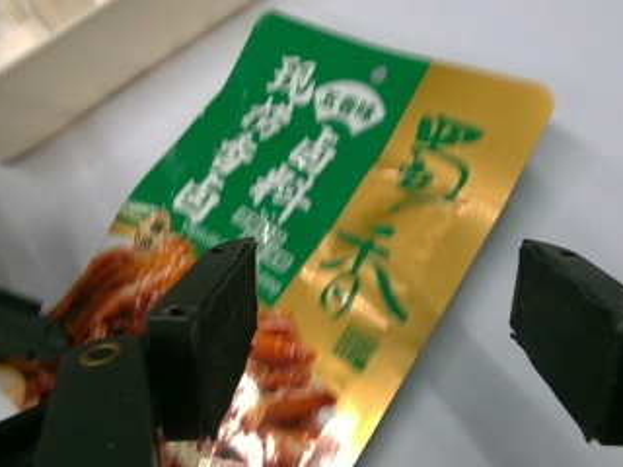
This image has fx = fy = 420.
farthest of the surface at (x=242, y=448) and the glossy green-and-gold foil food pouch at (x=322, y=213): The glossy green-and-gold foil food pouch at (x=322, y=213)
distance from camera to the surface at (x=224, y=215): 20 centimetres
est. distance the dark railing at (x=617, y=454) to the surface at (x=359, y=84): No dark railing in view
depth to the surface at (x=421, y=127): 19 centimetres
